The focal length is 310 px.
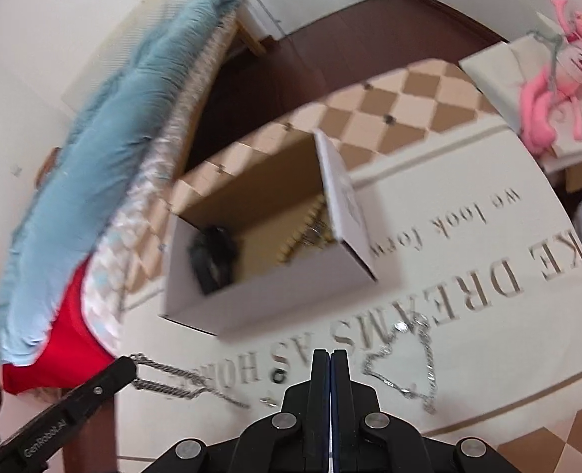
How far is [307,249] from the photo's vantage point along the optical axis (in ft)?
0.964

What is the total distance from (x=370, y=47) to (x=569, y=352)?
160.1 centimetres

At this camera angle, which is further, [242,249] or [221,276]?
[242,249]

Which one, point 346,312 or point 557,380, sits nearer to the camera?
point 557,380

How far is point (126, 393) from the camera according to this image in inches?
14.15

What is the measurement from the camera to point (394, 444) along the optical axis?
2.28 inches

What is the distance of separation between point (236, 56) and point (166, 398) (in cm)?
243.6

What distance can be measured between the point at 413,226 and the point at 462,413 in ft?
0.511

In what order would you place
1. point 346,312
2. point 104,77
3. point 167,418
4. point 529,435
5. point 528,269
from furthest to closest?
point 104,77 > point 167,418 > point 346,312 > point 528,269 > point 529,435

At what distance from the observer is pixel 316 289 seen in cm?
24.1

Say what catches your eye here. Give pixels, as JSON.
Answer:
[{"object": "heavy silver chain bracelet", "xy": [165, 378]}, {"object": "thin silver necklace", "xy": [407, 364]}]

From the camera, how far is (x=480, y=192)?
0.744ft

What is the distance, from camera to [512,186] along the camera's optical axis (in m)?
0.212

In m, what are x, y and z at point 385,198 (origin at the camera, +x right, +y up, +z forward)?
(0.087, 0.036, 0.276)

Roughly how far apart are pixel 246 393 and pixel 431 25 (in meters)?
1.725

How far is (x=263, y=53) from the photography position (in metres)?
2.013

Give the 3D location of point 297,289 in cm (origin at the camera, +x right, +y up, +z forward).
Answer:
(0.4, -4.0, 23.5)

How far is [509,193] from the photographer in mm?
212
